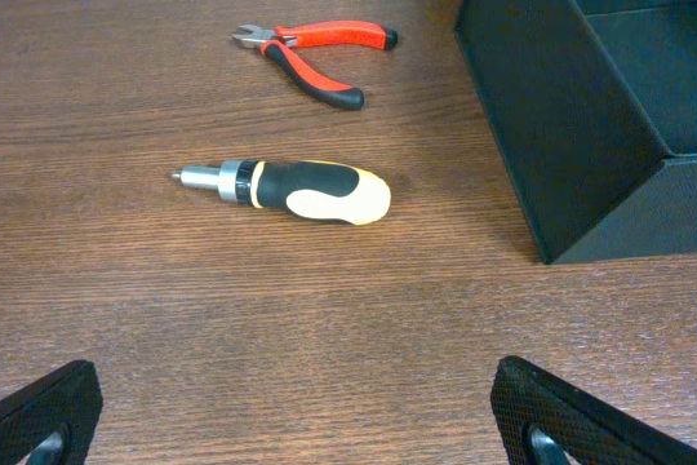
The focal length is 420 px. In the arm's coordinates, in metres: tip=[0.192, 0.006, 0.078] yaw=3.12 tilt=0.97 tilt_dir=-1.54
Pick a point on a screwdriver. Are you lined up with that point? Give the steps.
Screwdriver: at (325, 191)
Spot straight below the gripper: (311, 422)
Offset right in the picture: about 0.008 m
Offset up in the picture: about 0.096 m
Picture right, in the arm's axes = (cos(yaw), sin(yaw)) = (cos(3.12), sin(3.12)) = (-1.000, 0.022)
Picture up, in the arm's axes = (-sin(yaw), cos(yaw)) = (-0.022, -1.000)
Move = offset right * picture right + offset up * picture up = 0.008 * (-1.000, 0.022) + 0.096 * (-0.022, -1.000) = (-0.010, -0.096) m
New position = tip + move = (0.192, 0.006) + (-0.010, -0.096) = (0.182, -0.090) m
Distance to move = sqrt((-0.010)^2 + (-0.096)^2) = 0.097 m
Lined up (within 0.02 m)? 0.097 >= 0.02, so no
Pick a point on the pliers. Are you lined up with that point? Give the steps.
Pliers: at (333, 32)
Spot straight below the gripper: (311, 422)
Offset right in the picture: about 0.016 m
Offset up in the picture: about 0.237 m
Picture right, in the arm's axes = (cos(yaw), sin(yaw)) = (cos(3.12), sin(3.12)) = (-1.000, 0.022)
Picture up, in the arm's axes = (-sin(yaw), cos(yaw)) = (-0.022, -1.000)
Move = offset right * picture right + offset up * picture up = 0.016 * (-1.000, 0.022) + 0.237 * (-0.022, -1.000) = (-0.021, -0.237) m
New position = tip + move = (0.192, 0.006) + (-0.021, -0.237) = (0.171, -0.231) m
Distance to move = sqrt((-0.021)^2 + (-0.237)^2) = 0.238 m
Lined up (within 0.02 m)? 0.238 >= 0.02, so no
